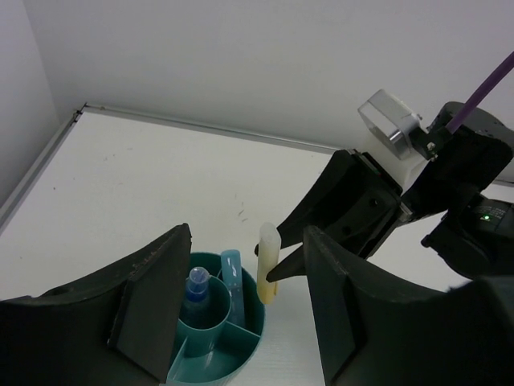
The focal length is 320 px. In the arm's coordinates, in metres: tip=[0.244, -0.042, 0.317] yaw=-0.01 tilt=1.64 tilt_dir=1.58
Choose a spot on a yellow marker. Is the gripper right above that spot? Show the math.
Yellow marker: at (270, 241)
Where the gripper would land: below the image
Gap right in the image ≈ 0.037 m
Gap up in the image ≈ 0.063 m
Image right, in the arm's axes = (cos(yaw), sin(yaw)) = (cos(-0.01), sin(-0.01)) = (1.000, -0.010)
Image up, in the arm's axes = (-sin(yaw), cos(yaw)) = (0.010, 1.000)
Move = gap right * image right + gap up * image up = 0.037 * (1.000, -0.010) + 0.063 * (0.010, 1.000) = (0.038, 0.063) m
Goal = tip + move = (0.244, -0.042) + (0.038, 0.063) = (0.282, 0.021) m
Length of the move = sqrt(0.038^2 + 0.063^2) = 0.074 m
Lined up (within 0.02 m)? 0.074 >= 0.02, so no
